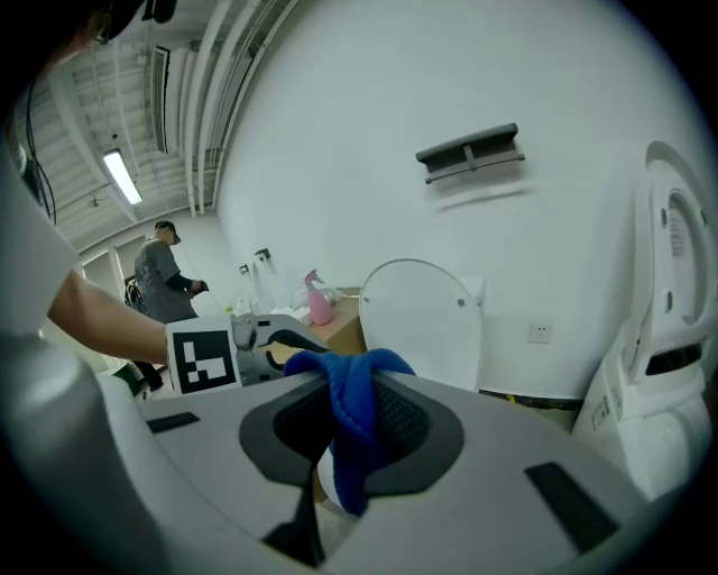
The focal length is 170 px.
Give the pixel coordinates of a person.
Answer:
(163, 286)

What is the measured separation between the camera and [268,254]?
5.312 ft

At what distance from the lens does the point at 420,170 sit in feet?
1.65

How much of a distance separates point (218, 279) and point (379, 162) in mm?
3844

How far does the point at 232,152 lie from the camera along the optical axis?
1.43m

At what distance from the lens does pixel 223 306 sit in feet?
9.85

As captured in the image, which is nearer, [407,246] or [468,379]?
[468,379]

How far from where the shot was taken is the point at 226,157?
5.245ft

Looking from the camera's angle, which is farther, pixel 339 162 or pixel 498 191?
pixel 339 162

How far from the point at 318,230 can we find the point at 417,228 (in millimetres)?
604

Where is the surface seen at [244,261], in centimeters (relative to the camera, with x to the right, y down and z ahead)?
(-185.6, -40.3, 244.2)

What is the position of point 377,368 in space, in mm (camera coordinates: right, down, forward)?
(12, 53, 101)

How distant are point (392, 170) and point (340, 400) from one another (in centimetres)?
70.9

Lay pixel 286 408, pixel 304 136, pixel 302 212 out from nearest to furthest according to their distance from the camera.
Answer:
pixel 286 408 < pixel 304 136 < pixel 302 212

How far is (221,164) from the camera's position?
1662 millimetres

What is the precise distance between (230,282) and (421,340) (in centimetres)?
394.5

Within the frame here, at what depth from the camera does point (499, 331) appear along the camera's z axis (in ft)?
1.72

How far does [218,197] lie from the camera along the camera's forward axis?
2447mm
